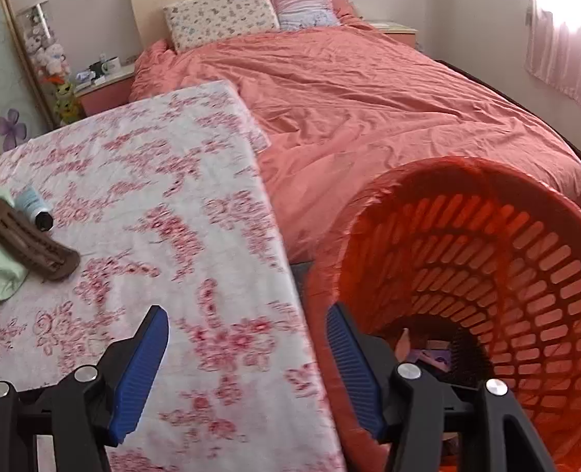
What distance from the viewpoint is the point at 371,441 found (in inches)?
4.71

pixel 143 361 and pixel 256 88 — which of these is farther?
pixel 256 88

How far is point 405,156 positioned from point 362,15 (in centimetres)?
212.2

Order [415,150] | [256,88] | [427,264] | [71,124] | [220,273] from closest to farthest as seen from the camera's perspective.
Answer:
[220,273]
[427,264]
[71,124]
[415,150]
[256,88]

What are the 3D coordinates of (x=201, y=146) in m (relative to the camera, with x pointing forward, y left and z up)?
(0.277, 0.081, 0.083)

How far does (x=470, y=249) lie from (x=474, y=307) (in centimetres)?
8.9

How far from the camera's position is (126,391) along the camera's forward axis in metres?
0.07

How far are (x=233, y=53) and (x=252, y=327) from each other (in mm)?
1597

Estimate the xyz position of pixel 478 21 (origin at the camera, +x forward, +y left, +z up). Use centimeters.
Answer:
(186.4, -164.9, 173.9)

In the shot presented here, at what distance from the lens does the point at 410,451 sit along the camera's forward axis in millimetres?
52

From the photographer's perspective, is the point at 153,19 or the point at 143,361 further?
the point at 153,19

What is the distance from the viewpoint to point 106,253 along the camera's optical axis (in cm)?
19.1

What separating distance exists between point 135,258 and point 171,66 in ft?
5.01

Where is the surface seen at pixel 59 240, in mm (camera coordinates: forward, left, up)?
(202, 180, -5)

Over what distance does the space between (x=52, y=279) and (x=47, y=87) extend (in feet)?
7.39

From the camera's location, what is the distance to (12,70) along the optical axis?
4.064 ft

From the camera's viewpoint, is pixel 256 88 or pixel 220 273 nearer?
pixel 220 273

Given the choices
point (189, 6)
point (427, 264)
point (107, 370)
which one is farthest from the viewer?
point (189, 6)

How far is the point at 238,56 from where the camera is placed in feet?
4.45

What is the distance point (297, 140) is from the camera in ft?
2.46

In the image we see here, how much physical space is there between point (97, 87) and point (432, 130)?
1.80 m

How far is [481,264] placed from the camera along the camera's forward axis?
0.991ft

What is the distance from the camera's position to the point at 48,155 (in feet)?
1.02
